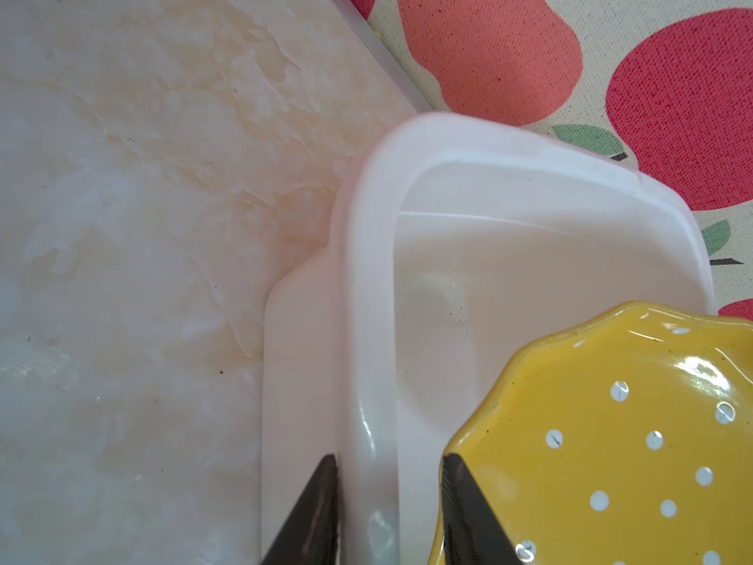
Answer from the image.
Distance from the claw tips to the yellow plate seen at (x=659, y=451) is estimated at 0.124 metres.
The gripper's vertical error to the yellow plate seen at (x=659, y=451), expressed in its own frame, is 0.043 metres down.
